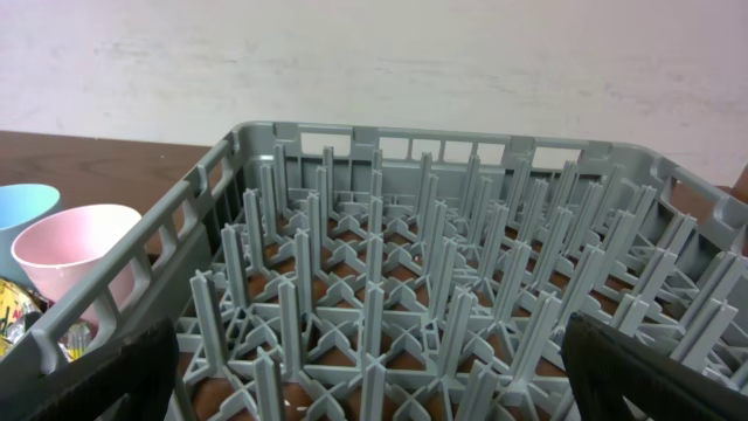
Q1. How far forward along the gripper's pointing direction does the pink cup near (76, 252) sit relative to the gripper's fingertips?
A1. around 17.6 cm

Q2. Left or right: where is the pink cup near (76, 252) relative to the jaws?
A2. left

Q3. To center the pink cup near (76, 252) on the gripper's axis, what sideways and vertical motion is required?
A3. 22.7 cm to the left, 8.0 cm down

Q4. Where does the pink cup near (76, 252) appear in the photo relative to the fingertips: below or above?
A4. above

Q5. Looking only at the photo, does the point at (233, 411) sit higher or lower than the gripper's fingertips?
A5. lower

